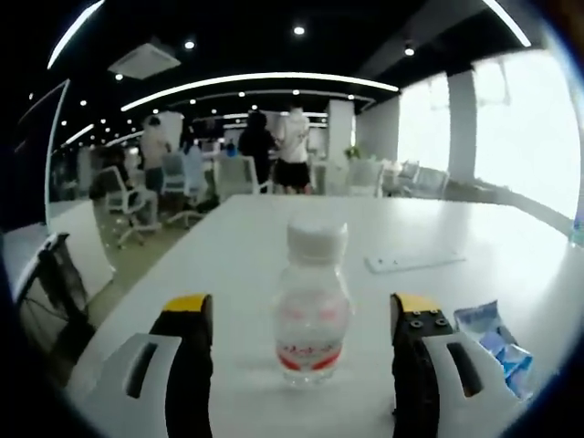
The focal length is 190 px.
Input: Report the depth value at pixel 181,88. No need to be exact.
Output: 3.02 m
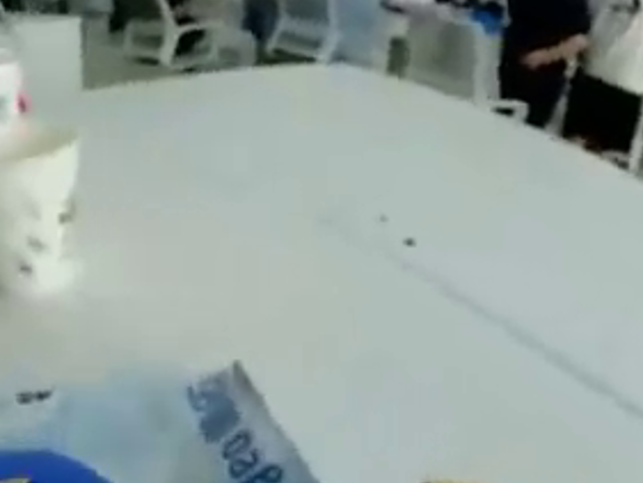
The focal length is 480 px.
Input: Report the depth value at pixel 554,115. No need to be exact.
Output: 2.22 m
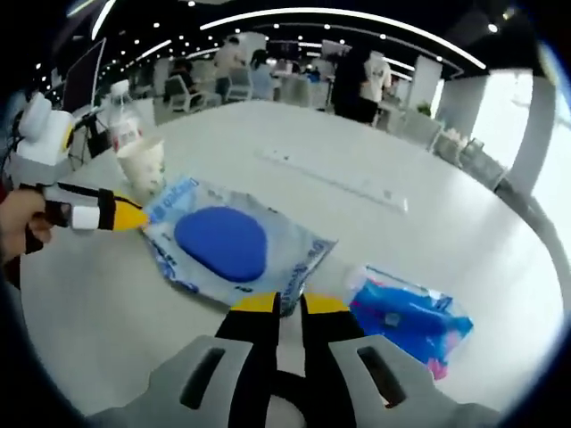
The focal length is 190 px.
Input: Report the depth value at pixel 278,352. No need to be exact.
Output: 0.11 m
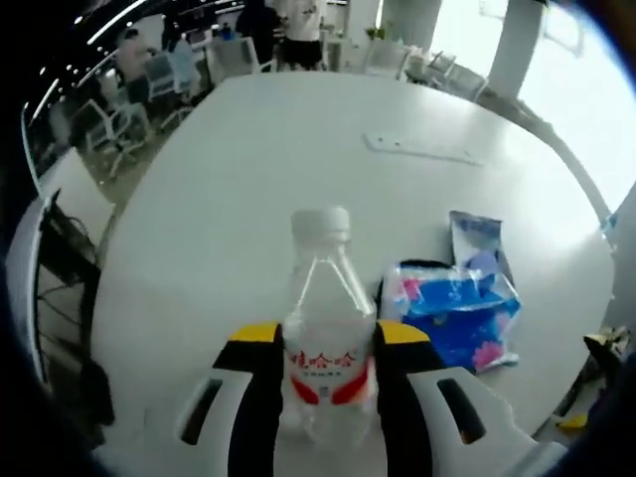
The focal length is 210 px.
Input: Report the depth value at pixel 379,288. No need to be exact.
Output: 0.21 m
